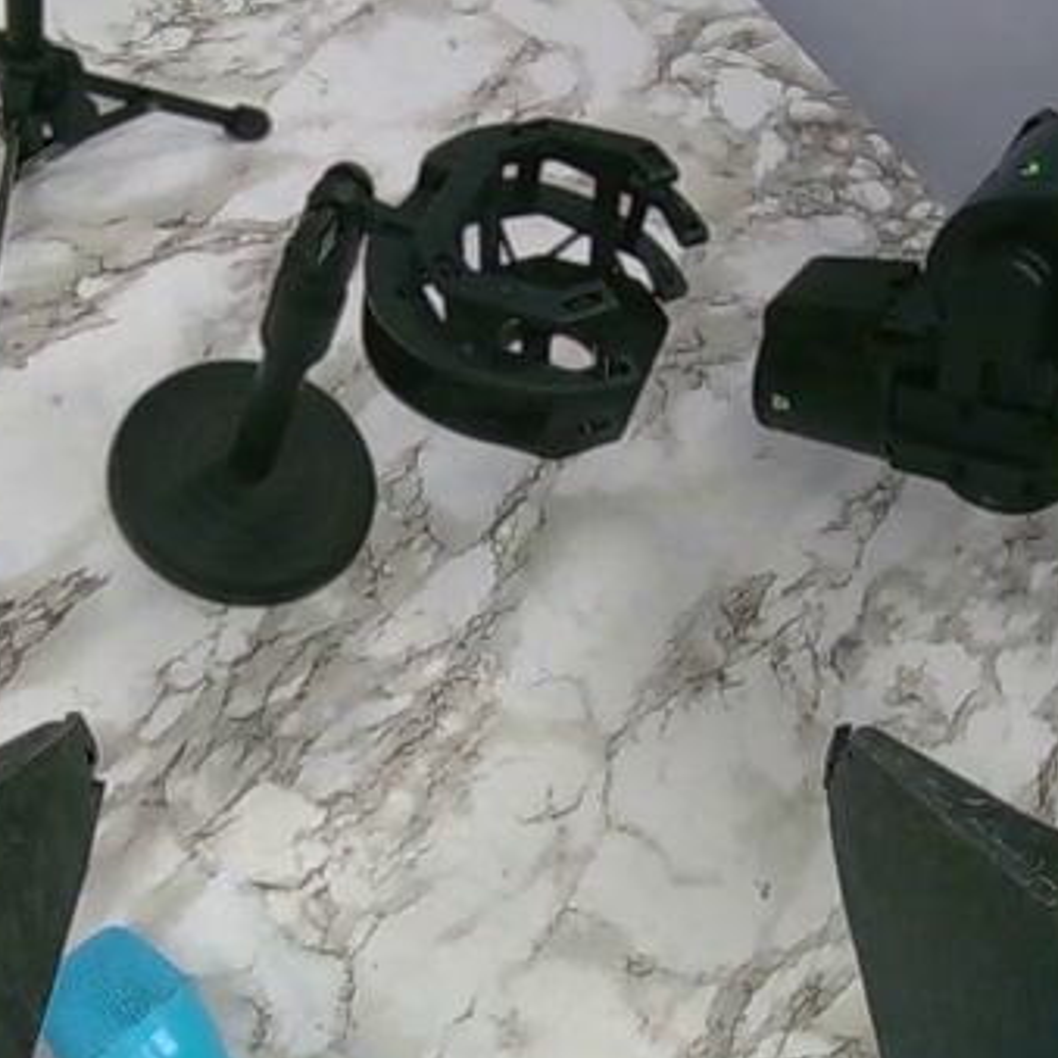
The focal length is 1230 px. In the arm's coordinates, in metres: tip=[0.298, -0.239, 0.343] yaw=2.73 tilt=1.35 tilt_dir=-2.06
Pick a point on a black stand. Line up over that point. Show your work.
Black stand: at (48, 104)
Spot straight below the gripper: (201, 1042)
Offset right in the picture ~ -0.102 m
Offset up in the picture ~ 0.347 m
Picture right, in the arm's axes = (cos(yaw), sin(yaw)) = (cos(2.73), sin(2.73)) = (-0.916, 0.400)
Picture up, in the arm's axes = (-sin(yaw), cos(yaw)) = (-0.400, -0.916)
Move = offset right * picture right + offset up * picture up = -0.102 * (-0.916, 0.400) + 0.347 * (-0.400, -0.916) = (-0.045, -0.359) m
New position = tip + move = (0.298, -0.239) + (-0.045, -0.359) = (0.253, -0.598) m
Length of the move = sqrt((-0.045)**2 + (-0.359)**2) = 0.362 m
Already lined up (within 0.02 m)? 0.362 >= 0.02, so no
